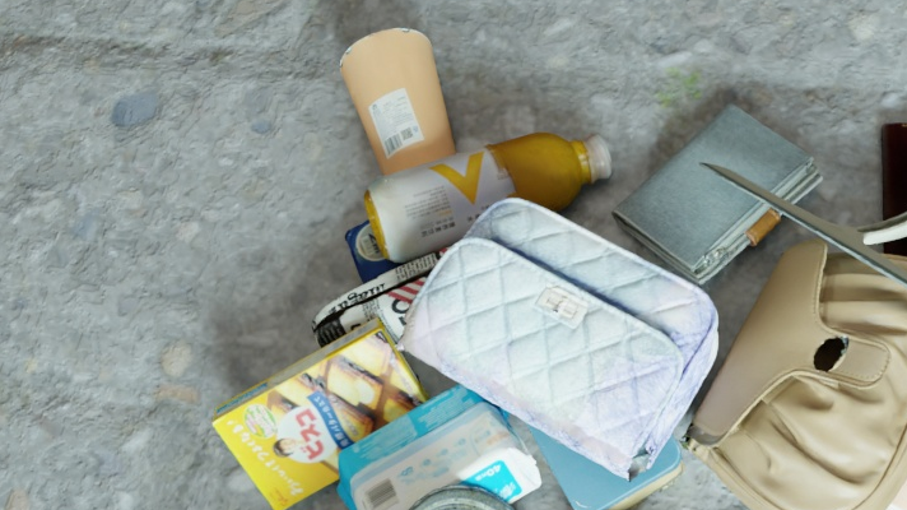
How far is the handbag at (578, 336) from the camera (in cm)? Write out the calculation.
Edge pixels: (441, 255), (694, 399)
Real size ≈ 19.6 cm
Apparent size = √((694 − 441)² + (399 − 255)²) = 291 px
Focal length ≈ 1170 px
Distance = focal length × real size ÷ apparent size = 1170 × 19.6 ÷ 291 = 78.8 cm
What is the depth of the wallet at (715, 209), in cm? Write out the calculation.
Edge pixels: (653, 254), (784, 137)
Real size ≈ 13.3 cm
Apparent size = √((784 − 653)² + (254 − 137)²) = 176 px
Distance = focal length × real size ÷ apparent size = 1170 × 13.3 ÷ 176 = 88.4 cm
